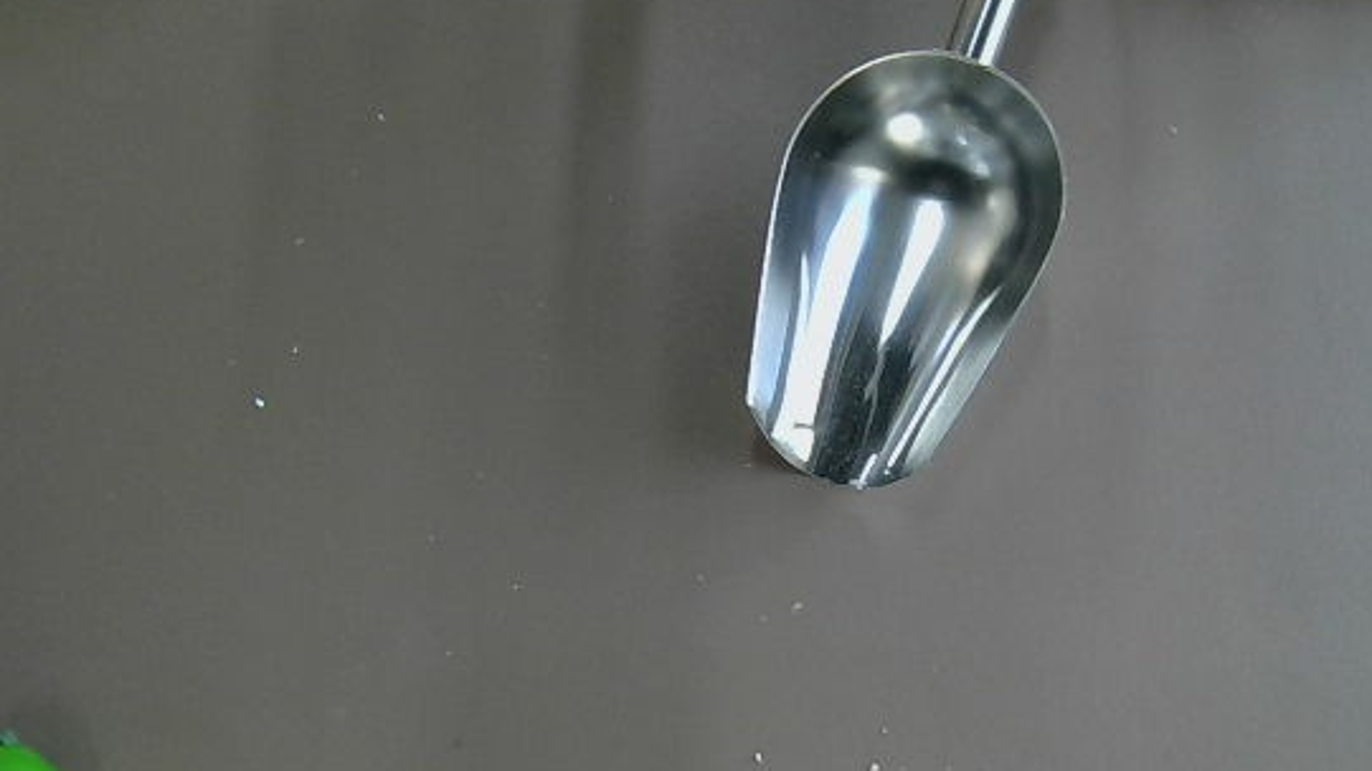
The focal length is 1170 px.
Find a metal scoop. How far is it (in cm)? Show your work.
Pixel: (921, 183)
Edge pixels: (787, 156), (1046, 253)
Apparent span = √((1046 - 787)² + (253 - 156)²) = 277 px
Physical span ≈ 9.5 cm
Distance from the camera = focal length × physical span / apparent span = 1170 × 9.5 / 277 = 40.1 cm
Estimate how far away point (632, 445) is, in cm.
42.8
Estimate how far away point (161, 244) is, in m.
0.443
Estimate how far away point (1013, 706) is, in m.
0.412
